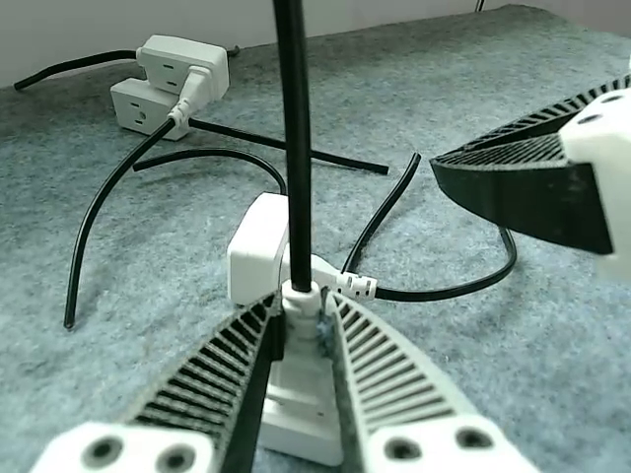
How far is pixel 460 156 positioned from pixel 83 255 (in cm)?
15.6

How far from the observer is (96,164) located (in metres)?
0.269

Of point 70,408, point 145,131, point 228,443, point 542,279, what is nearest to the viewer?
point 228,443

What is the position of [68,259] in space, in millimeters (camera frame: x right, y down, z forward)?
(-113, 11, 204)

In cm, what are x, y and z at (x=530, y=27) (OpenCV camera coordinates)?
(26.4, -25.6, 54.7)

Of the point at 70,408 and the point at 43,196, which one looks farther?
the point at 43,196

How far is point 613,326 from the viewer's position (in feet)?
0.605

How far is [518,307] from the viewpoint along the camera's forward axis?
0.190 metres

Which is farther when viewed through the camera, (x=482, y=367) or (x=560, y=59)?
(x=560, y=59)

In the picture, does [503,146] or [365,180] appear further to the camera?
[365,180]

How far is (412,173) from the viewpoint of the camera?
0.261 metres

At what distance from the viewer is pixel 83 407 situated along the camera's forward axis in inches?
5.78

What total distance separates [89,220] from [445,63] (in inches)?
14.31

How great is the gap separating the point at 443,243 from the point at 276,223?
0.088 metres

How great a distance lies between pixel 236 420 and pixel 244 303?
100mm

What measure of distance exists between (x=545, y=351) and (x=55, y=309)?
19.5cm

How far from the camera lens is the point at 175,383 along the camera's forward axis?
88 mm

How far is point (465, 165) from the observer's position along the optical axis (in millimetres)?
124

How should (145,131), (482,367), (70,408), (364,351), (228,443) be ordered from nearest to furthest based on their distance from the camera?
1. (228,443)
2. (364,351)
3. (70,408)
4. (482,367)
5. (145,131)

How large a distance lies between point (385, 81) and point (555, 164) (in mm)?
319

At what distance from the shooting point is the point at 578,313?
189 millimetres

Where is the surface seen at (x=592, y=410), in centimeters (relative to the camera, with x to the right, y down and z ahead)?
(9.6, 6.1, 15.5)

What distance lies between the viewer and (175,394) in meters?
0.085
